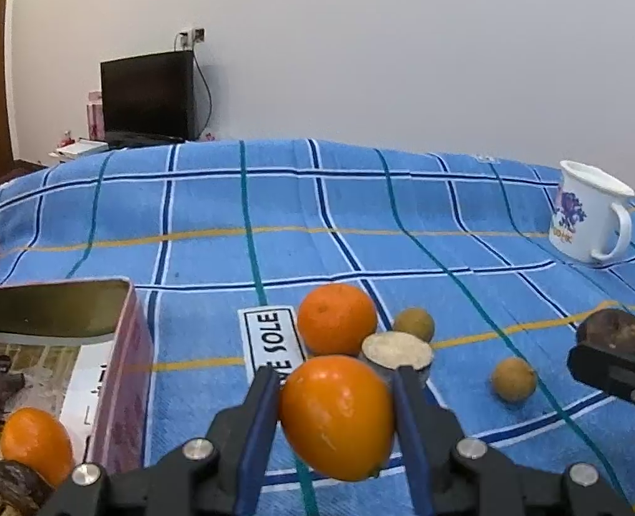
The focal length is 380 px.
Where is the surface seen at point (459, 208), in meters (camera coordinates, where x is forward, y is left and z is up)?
(0.417, -0.163, 0.059)

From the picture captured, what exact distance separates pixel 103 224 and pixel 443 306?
31.7cm

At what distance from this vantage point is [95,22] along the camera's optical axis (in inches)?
73.57

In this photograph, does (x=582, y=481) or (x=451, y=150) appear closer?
(x=582, y=481)

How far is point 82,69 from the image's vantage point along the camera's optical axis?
209.8 cm

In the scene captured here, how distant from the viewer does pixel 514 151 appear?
1.18 meters

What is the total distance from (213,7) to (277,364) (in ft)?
6.06

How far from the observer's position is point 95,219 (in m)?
0.33

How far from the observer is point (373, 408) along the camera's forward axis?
10.2 centimetres

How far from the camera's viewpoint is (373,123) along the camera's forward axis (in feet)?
4.59

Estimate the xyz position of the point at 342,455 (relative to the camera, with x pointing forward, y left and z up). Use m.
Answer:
(0.097, -0.007, -0.055)

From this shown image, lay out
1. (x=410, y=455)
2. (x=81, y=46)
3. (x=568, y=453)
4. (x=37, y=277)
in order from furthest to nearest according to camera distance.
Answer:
(x=81, y=46) → (x=37, y=277) → (x=568, y=453) → (x=410, y=455)

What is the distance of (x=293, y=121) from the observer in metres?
1.55

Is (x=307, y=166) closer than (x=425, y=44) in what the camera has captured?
Yes

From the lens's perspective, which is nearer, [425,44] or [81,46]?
[425,44]

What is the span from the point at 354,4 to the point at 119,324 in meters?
1.47

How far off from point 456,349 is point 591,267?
0.25 meters

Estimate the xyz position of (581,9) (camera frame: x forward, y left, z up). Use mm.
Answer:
(832, -850, 849)

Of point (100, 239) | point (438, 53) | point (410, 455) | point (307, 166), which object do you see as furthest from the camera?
point (438, 53)

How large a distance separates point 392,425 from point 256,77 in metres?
1.70

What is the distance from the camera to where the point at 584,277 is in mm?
311

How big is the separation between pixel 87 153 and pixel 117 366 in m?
2.17

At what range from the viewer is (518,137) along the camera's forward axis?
1.15 m
